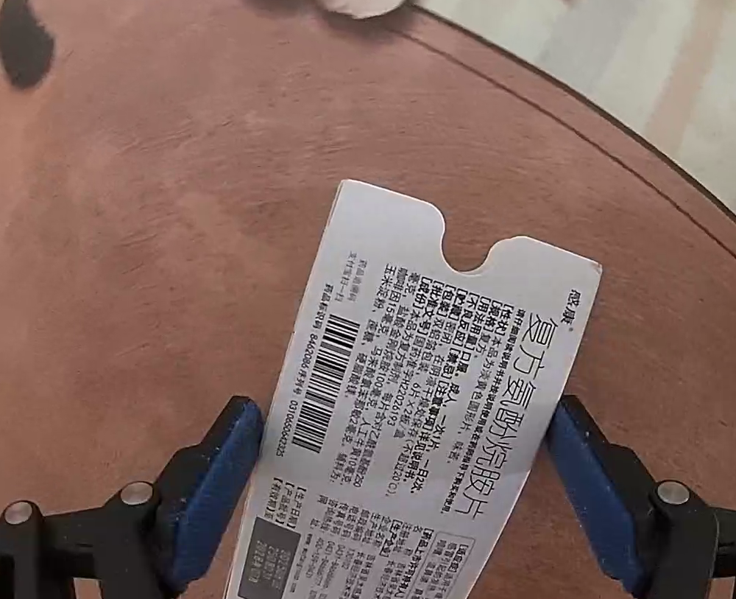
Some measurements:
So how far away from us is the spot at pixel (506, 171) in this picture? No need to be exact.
12 centimeters.
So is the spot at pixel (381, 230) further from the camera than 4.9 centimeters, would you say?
Yes.
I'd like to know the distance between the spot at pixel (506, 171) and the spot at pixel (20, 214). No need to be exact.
19 centimeters.
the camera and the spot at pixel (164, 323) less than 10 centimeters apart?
No.
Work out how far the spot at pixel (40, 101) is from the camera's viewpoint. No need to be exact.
14 centimeters.
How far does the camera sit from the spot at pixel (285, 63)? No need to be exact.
13 centimeters.
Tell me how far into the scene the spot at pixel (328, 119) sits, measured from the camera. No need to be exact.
13 centimeters.
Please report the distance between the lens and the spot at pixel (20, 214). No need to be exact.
14 centimeters.
